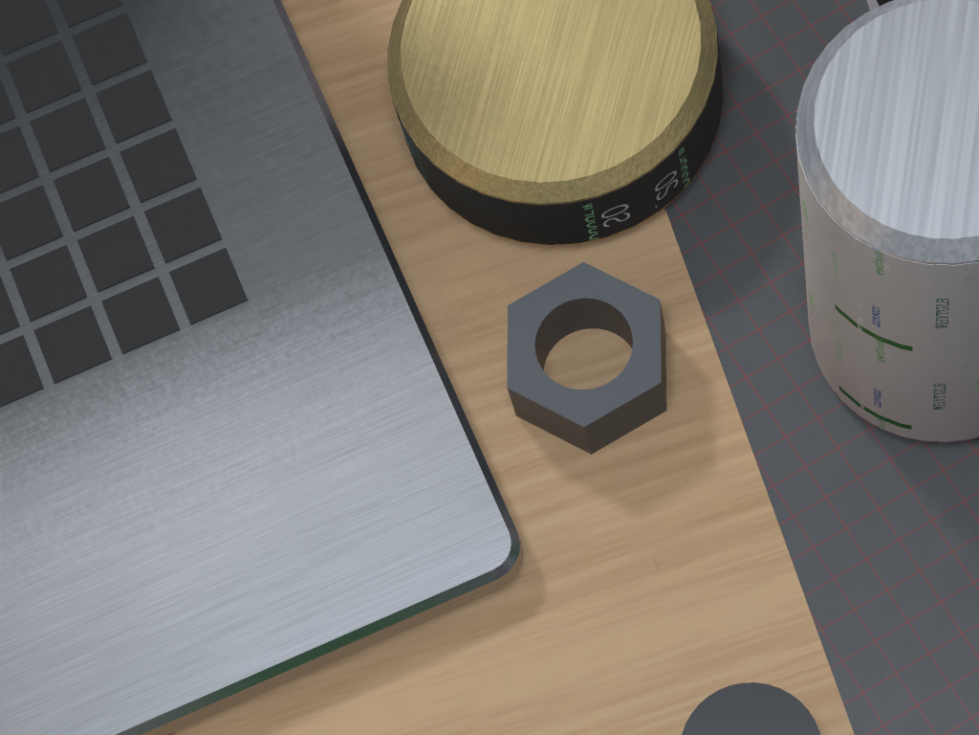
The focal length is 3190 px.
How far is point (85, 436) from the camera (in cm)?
81.3
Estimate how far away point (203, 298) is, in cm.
82.2
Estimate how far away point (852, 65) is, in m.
0.70
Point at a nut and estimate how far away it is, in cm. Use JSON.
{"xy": [565, 316], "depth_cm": 80.9}
